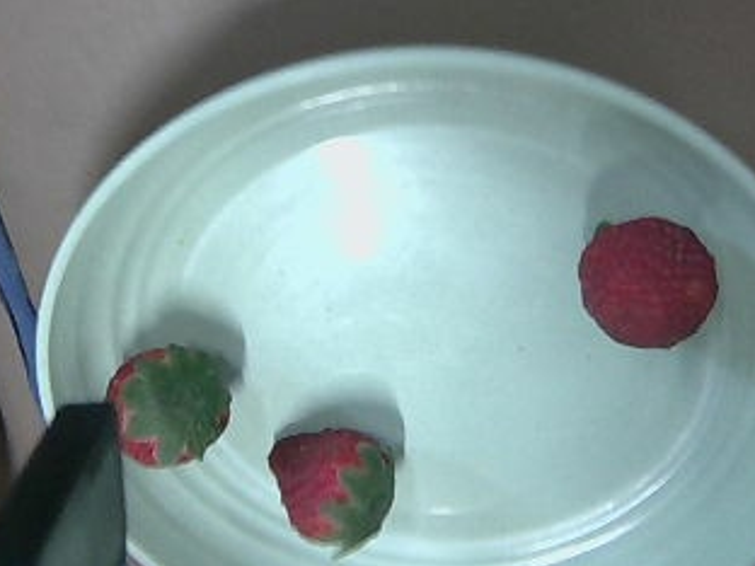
Straight-line distance, the plate @ (366, 223) to the strawberry @ (644, 272): seven centimetres.
Side to side, the width of the strawberry @ (644, 272) is about three centimetres.
Measured from the camera, the plate @ (366, 223) is twenty-seven centimetres away.
The camera depth at the strawberry @ (644, 272) is twenty-five centimetres.
